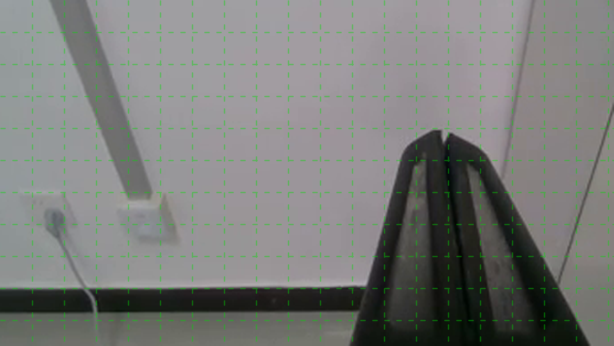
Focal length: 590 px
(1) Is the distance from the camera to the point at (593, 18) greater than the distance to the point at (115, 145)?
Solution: no
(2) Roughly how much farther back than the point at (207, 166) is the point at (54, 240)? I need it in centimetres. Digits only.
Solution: 16
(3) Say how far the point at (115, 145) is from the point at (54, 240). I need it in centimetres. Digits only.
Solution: 30
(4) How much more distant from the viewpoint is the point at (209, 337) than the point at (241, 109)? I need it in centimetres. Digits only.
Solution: 30
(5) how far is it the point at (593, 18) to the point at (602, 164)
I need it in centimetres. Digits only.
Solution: 14
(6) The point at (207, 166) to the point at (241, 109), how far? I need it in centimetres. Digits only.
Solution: 14
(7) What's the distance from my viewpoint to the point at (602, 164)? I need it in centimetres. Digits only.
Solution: 54
